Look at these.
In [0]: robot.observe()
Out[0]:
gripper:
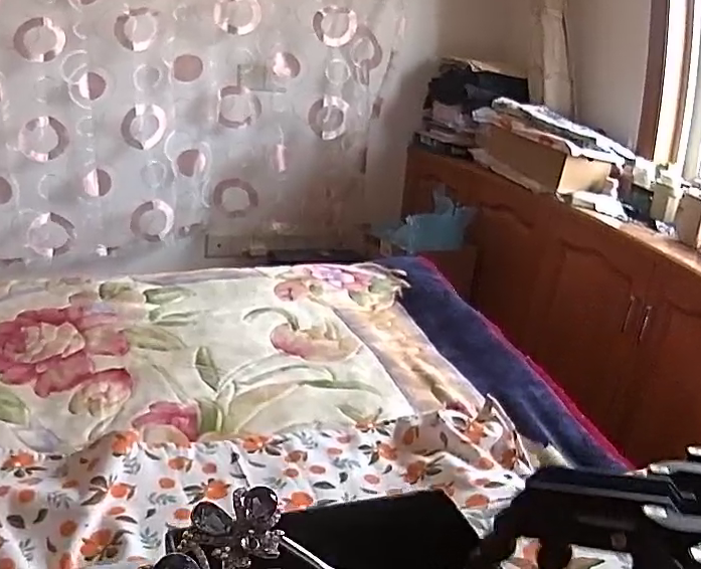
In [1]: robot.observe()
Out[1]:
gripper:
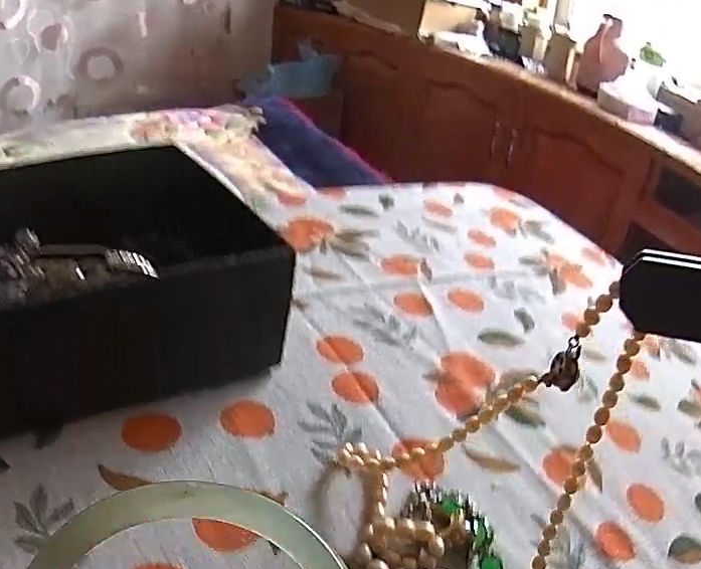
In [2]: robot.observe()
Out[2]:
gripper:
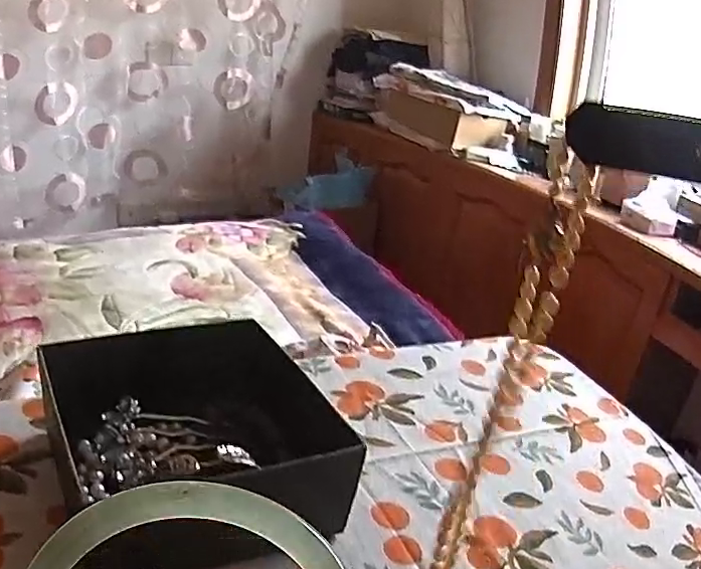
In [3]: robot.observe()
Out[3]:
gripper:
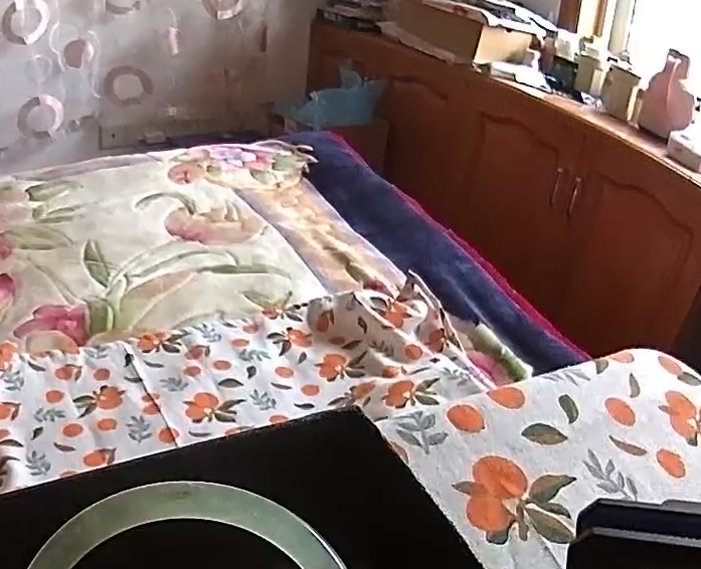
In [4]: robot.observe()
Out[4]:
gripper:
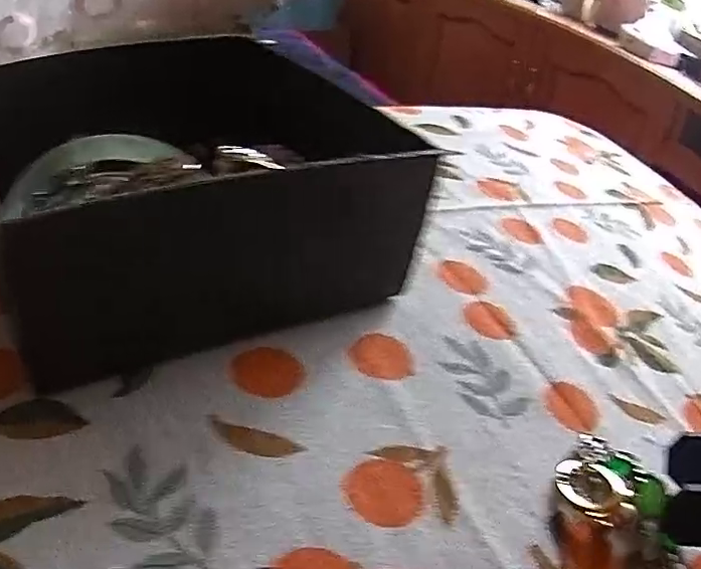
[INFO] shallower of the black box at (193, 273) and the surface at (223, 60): the black box at (193, 273)
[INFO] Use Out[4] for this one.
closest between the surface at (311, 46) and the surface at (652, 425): the surface at (652, 425)
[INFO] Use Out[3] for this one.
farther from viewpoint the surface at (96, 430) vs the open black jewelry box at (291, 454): the surface at (96, 430)
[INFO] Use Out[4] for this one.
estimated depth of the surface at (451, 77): 1.65 metres
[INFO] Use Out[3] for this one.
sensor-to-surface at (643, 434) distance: 0.31 metres
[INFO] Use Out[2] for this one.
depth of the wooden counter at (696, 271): 1.23 metres
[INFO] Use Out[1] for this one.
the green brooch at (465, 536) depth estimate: 0.19 metres
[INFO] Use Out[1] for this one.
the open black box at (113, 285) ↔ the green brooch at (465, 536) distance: 0.14 metres
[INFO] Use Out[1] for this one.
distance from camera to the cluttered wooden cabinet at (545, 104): 1.42 metres
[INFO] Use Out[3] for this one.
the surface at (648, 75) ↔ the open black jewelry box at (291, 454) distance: 1.66 metres
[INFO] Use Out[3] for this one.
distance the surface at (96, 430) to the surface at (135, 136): 1.57 metres
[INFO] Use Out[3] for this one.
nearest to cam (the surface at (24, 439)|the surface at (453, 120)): the surface at (24, 439)
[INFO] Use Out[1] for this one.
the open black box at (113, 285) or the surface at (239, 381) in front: the open black box at (113, 285)
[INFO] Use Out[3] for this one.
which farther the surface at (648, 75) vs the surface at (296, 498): the surface at (648, 75)
